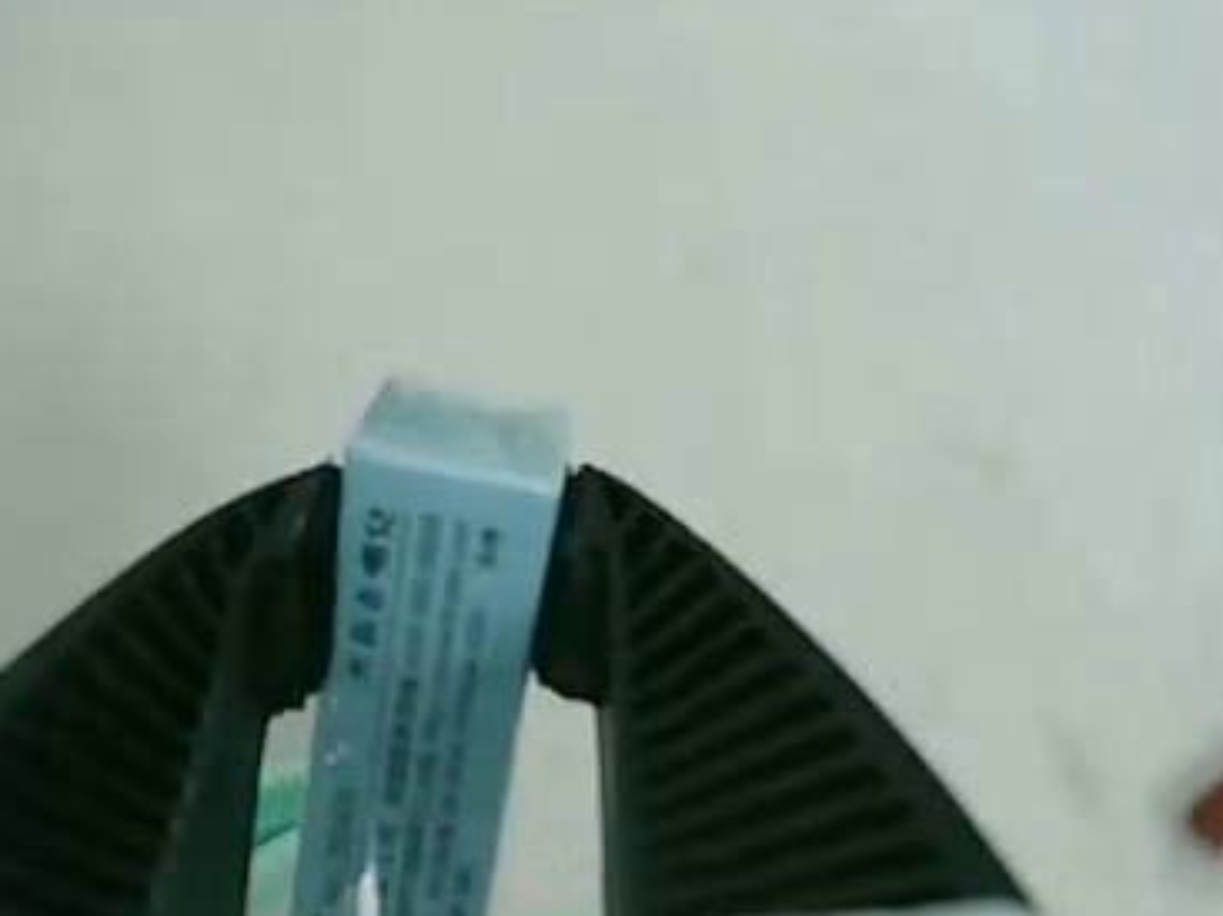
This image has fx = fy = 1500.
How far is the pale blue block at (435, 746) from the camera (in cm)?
13.5
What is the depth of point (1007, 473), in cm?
31.2
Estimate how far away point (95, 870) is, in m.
0.088
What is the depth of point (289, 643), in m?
0.122
